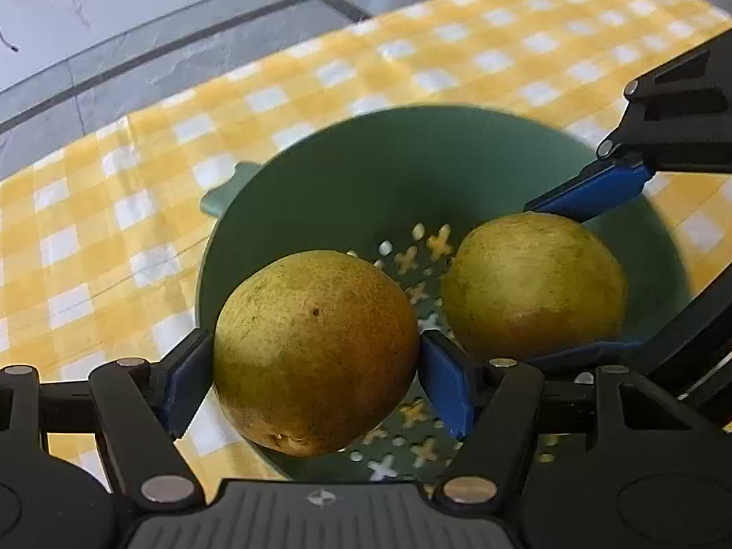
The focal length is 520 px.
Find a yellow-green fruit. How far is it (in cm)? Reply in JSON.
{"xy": [316, 340], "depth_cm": 12.3}
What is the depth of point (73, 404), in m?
0.089
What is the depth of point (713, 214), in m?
0.276
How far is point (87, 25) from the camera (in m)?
1.342
